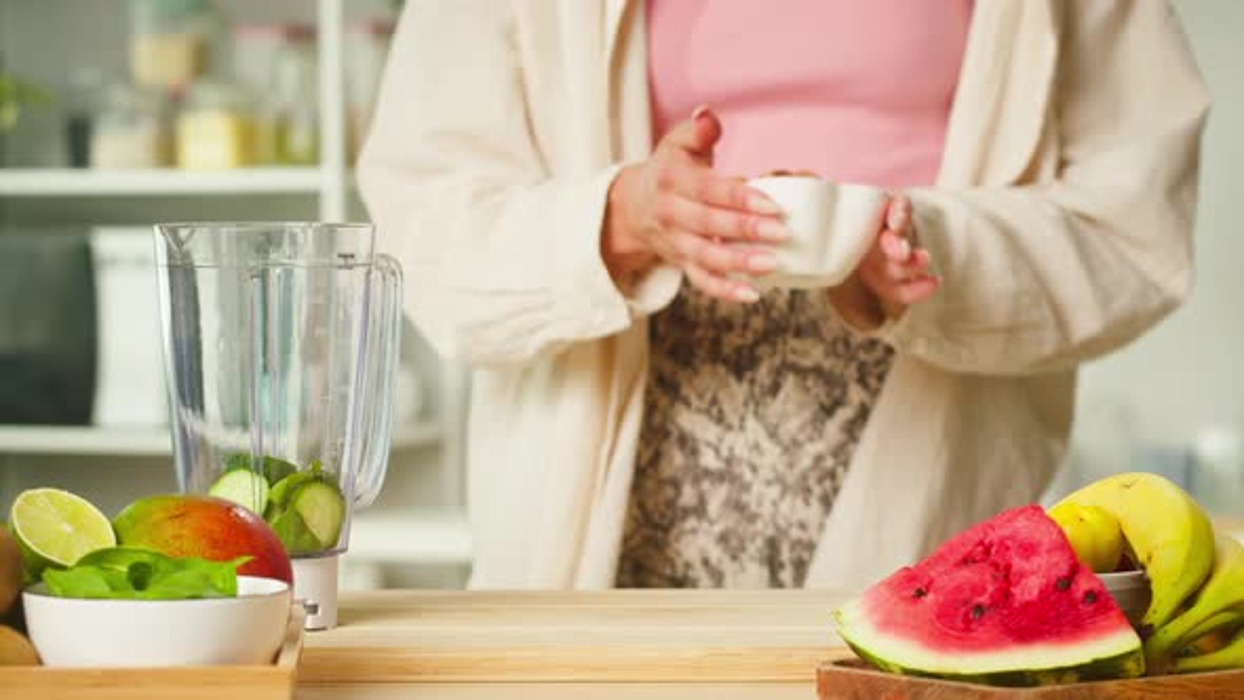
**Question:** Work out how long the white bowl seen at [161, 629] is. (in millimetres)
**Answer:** 140 mm.

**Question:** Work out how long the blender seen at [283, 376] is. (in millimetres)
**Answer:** 270 mm.

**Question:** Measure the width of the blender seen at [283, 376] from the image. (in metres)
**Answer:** 0.153 m.

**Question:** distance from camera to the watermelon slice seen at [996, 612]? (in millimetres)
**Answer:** 1648 mm.

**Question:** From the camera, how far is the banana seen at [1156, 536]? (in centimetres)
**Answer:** 170.5 cm.

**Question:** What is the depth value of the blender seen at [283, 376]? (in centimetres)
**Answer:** 194.5 cm.

